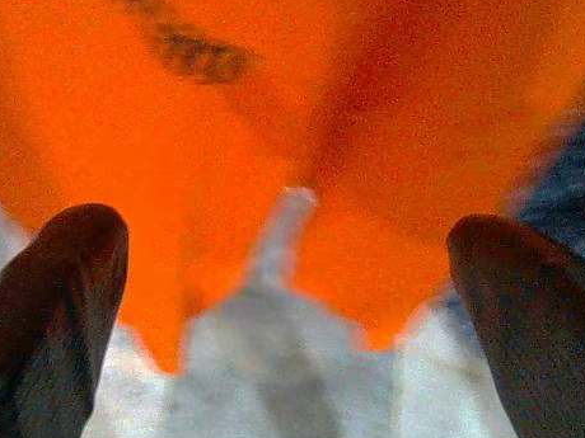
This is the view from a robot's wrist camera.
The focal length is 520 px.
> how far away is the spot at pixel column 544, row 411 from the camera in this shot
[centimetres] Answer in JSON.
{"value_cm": 7.6}
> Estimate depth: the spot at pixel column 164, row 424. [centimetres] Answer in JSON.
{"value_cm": 64.3}
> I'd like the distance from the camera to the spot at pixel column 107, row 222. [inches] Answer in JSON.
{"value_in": 3.5}
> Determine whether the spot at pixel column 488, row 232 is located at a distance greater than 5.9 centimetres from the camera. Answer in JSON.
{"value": true}
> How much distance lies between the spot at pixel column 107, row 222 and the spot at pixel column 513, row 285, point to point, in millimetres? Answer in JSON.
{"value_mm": 68}
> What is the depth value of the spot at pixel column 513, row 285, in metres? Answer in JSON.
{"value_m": 0.083}
